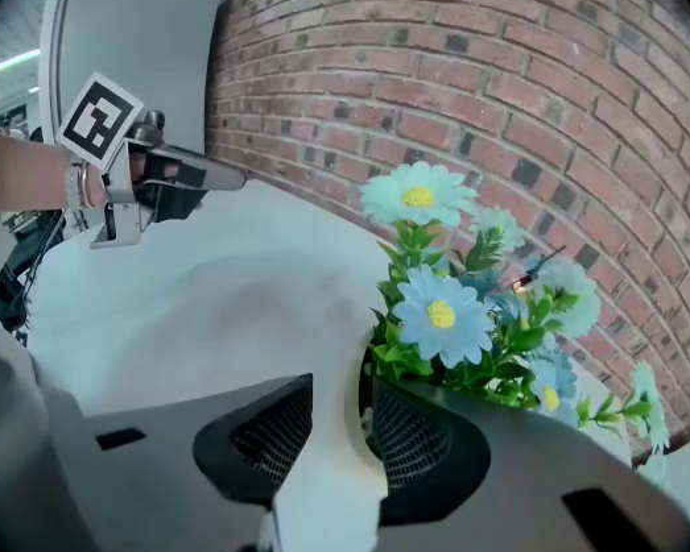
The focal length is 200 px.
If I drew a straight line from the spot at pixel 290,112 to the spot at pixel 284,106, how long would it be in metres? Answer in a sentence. I'd say 0.034 metres.
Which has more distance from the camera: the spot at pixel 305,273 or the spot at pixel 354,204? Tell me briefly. Probably the spot at pixel 354,204.
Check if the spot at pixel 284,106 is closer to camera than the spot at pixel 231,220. No.
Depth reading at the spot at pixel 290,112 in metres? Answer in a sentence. It's roughly 0.424 metres from the lens.
